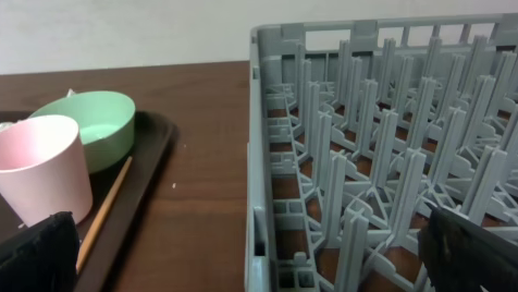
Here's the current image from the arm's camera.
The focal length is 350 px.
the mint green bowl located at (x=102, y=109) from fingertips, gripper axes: 176mm to the left / 106mm down / 323mm forward
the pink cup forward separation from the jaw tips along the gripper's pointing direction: 195mm
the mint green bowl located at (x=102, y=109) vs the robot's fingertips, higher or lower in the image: higher
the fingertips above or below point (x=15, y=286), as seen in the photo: above
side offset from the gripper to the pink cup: 192mm to the left
